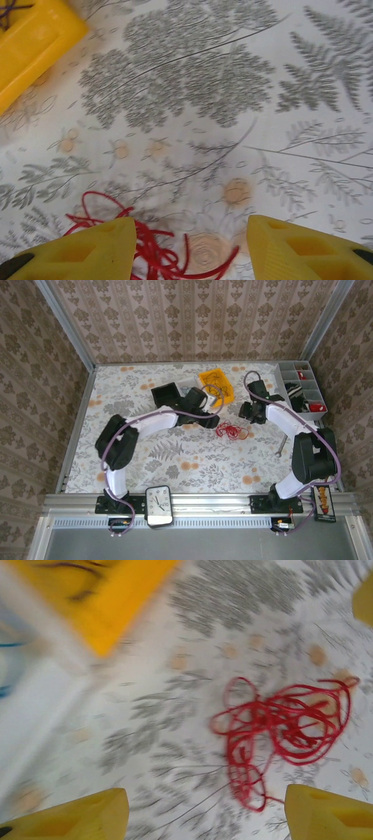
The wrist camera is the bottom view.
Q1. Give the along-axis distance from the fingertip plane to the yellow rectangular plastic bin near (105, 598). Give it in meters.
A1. 0.09 m

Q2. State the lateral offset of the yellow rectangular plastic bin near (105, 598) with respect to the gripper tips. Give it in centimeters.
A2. left by 6 cm

